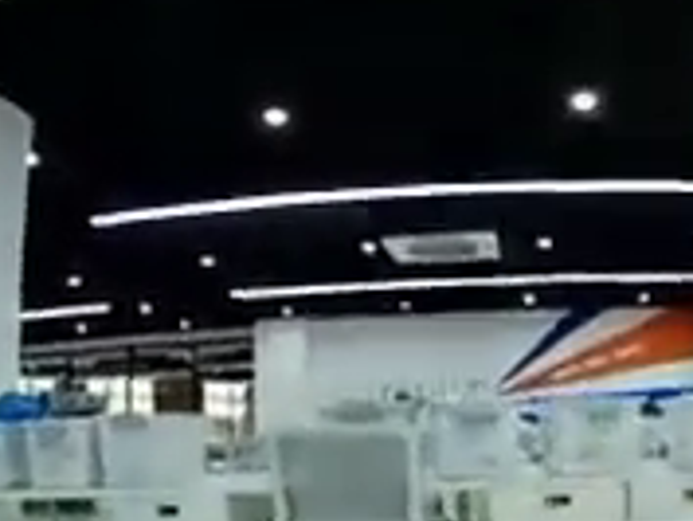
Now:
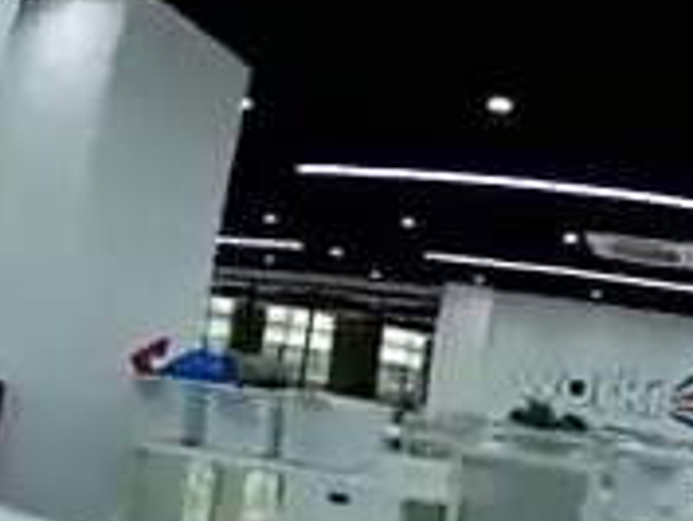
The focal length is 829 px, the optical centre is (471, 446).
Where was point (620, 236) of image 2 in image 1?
[417, 237]
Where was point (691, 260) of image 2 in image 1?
[489, 250]
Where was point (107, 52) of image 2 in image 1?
out of view
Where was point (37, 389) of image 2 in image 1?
out of view
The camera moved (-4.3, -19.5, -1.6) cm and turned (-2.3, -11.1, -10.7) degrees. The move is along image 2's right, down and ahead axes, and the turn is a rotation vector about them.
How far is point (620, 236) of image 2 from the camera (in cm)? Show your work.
Match in image 1: (417, 237)
Lens distortion: too large to triangulate
Depth ~ 503.3 cm
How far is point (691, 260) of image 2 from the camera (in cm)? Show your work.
Match in image 1: (489, 250)
Lens distortion: too large to triangulate
Depth ~ 499.3 cm
